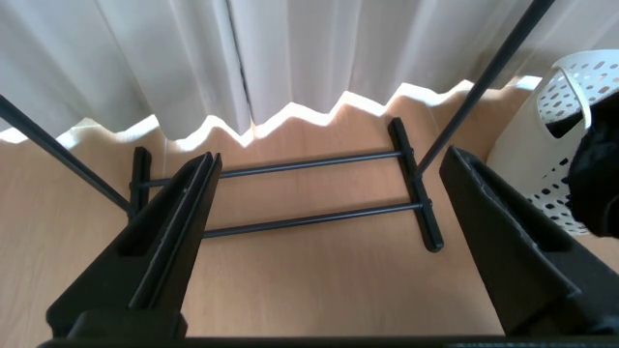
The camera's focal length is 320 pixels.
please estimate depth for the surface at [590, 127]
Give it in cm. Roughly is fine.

53 cm

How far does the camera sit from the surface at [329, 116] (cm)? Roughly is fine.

101 cm

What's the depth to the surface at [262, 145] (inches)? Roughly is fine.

38 in

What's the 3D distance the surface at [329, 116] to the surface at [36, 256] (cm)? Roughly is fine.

88 cm

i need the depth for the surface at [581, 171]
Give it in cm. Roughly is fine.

53 cm

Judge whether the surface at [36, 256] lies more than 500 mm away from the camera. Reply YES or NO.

YES

